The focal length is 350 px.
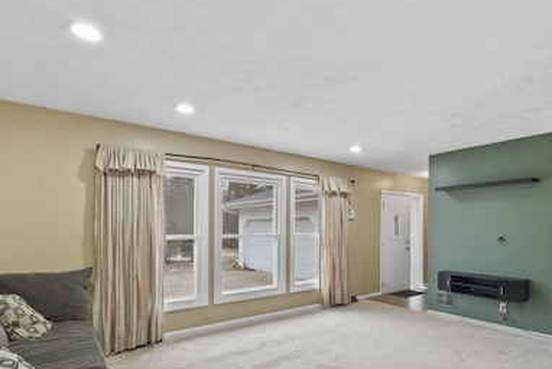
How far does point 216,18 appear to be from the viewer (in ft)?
6.74

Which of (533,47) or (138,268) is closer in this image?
(533,47)

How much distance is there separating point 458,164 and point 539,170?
1043mm

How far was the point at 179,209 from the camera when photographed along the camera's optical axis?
440 centimetres

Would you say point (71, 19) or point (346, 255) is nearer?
point (71, 19)

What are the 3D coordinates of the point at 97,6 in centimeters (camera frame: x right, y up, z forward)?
(-87, 87, 205)

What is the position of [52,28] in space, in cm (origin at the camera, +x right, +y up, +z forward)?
(-122, 84, 230)

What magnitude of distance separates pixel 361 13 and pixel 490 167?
3365 mm

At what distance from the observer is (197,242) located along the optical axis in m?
4.34

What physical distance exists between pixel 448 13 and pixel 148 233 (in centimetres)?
338

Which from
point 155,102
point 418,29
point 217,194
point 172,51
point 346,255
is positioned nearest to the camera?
point 418,29

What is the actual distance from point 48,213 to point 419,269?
248 inches

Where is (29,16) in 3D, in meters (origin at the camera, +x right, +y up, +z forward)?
(-1.28, 0.86, 2.20)

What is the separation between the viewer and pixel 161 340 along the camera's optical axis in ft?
12.5

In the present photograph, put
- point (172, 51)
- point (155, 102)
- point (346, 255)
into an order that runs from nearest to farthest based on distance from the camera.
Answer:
1. point (172, 51)
2. point (155, 102)
3. point (346, 255)

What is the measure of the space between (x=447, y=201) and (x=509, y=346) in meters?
2.09

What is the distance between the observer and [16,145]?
11.6ft

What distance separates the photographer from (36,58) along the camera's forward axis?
8.85ft

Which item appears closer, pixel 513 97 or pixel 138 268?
pixel 513 97

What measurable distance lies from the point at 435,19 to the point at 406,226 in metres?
5.50

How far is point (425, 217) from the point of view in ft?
22.7

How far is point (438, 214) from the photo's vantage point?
4755mm

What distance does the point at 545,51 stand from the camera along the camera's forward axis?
2.07 meters
